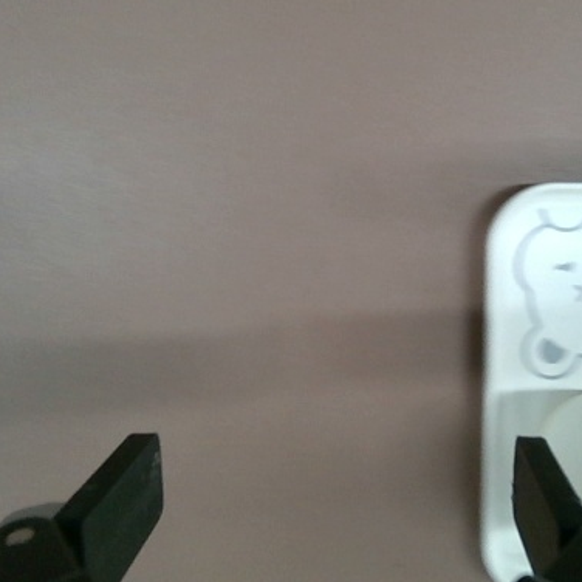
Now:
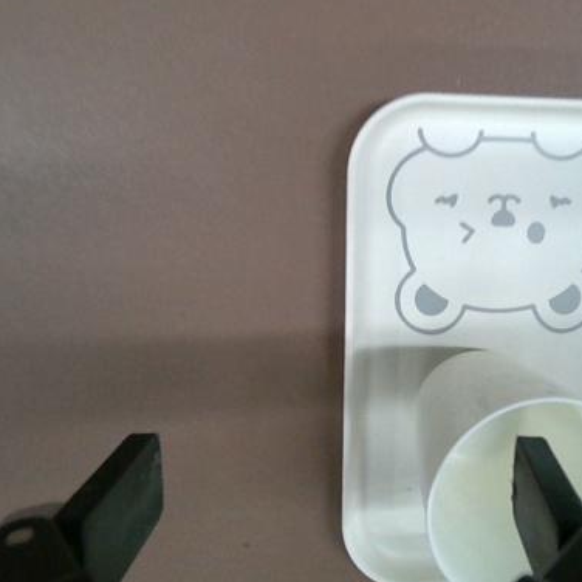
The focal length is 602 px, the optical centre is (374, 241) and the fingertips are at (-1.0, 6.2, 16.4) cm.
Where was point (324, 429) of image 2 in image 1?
[462, 461]
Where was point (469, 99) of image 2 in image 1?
out of view
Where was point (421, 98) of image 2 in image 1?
[547, 187]
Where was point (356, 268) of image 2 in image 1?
[492, 326]
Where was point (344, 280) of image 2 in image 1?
[481, 336]
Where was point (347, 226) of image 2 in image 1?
[485, 292]
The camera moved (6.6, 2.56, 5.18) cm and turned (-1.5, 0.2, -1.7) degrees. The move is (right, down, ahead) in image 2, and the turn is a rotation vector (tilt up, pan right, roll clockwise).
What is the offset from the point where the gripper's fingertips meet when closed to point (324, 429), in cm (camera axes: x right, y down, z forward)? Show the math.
Match in image 1: (462, 461)
Lens distortion: small
Corrected for the turn = (462, 461) rotated by (1.5, -0.2, 1.7) degrees = (453, 446)
Shift in x = 453 - 324 = 129 px
Pixels from centre = 453 - 374 = 79 px
Depth = (focal length · move right - pixels from centre · move ahead) / shift = (602 · 6.6 - 79 · 5.18) / 129 = (3973.2 - 409.22) / 129 = 3563.98 / 129 = 27.6 cm
Right of the camera = (x - centre x) · depth / focal length = (324 - 374) · 27.6 / 602 = -2.3 cm
Down from the camera = (y - centre y) · depth / focal length = (429 - 241) · 27.6 / 602 = 8.6 cm
From the fingertips = (right, down, depth) - fingertips = (-2.3, 8.6, 27.6) - (-1.0, 6.2, 16.4) = (-1.3, 2.4, 11.2) cm
Between the fingers? no
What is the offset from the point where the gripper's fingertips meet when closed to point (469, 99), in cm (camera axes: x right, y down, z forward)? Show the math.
Match in image 1: out of view, so can't triangulate
Depth by eye ≈ 24.3 cm
Right of the camera = (x - centre x) · depth / focal length = (469 - 374) · 24.3 / 602 = 3.8 cm
Down from the camera = (y - centre y) · depth / focal length = (99 - 241) · 24.3 / 602 = -5.7 cm
From the fingertips = (right, down, depth) - fingertips = (3.8, -5.7, 24.3) - (-1.0, 6.2, 16.4) = (4.8, -11.9, 7.9) cm
Between the fingers? no
